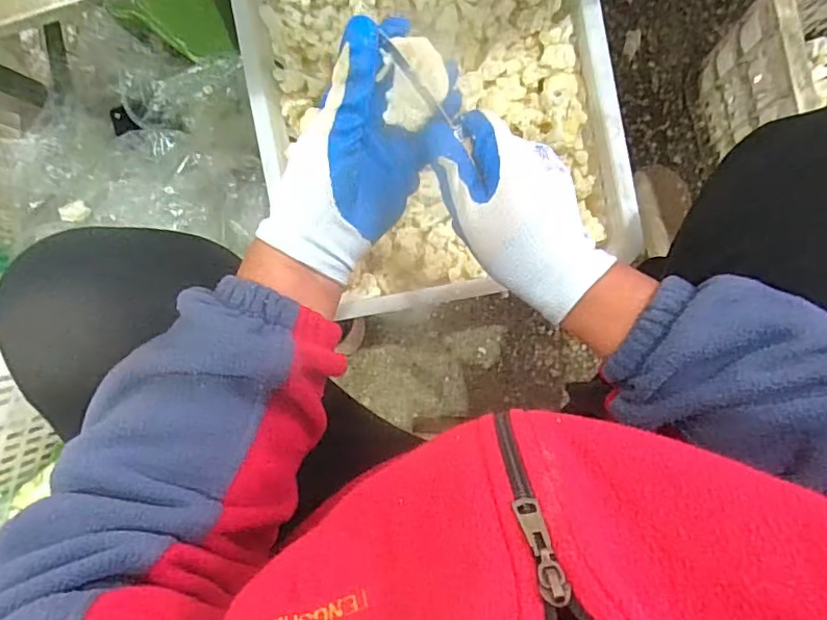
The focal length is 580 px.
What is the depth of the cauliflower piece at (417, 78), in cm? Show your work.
Opposite edges: (415, 36), (415, 130)
Actual size ≈ 6.3 cm
Size in the image = 130 − 36 = 94 px
Distance from the camera = focal length × actual size ÷ size in the image = 580 × 6.3 ÷ 94 = 38.9 cm
